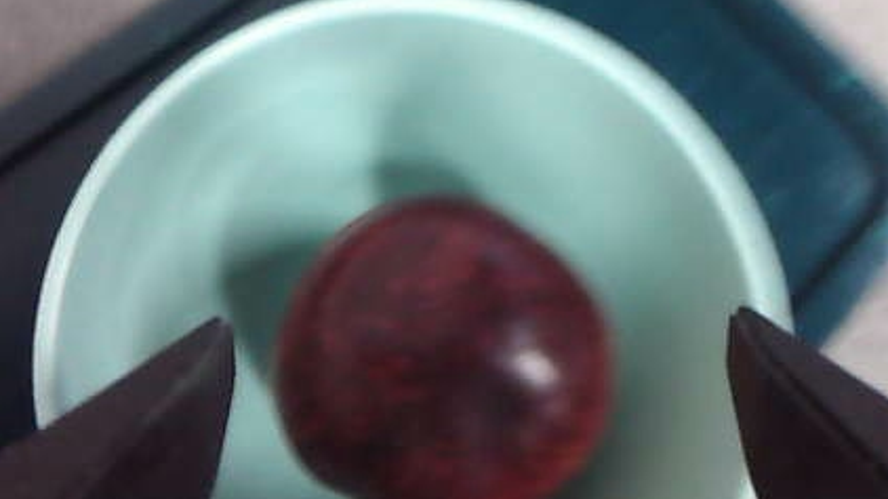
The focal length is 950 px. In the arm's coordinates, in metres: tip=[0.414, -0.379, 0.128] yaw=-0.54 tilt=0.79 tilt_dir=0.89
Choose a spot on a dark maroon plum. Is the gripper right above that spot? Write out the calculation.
Dark maroon plum: pixel (445, 369)
Going straight down, the gripper lands at: (463, 378)
Error right in the image ≈ -0.003 m
Error up in the image ≈ 0.002 m
Image right, in the arm's axes = (cos(yaw), sin(yaw)) = (cos(-0.54), sin(-0.54)) = (0.858, -0.514)
Image up, in the arm's axes = (-sin(yaw), cos(yaw)) = (0.514, 0.858)
Move = error right × image right + error up × image up = -0.003 × (0.858, -0.514) + 0.002 × (0.514, 0.858) = (-0.002, 0.003) m
Target = tip + move = (0.414, -0.379) + (-0.002, 0.003) = (0.412, -0.376) m
Distance to move = √((-0.002)² + 0.003²) = 0.004 m
Lined up (within 0.02 m)? 0.004 < 0.02, so yes
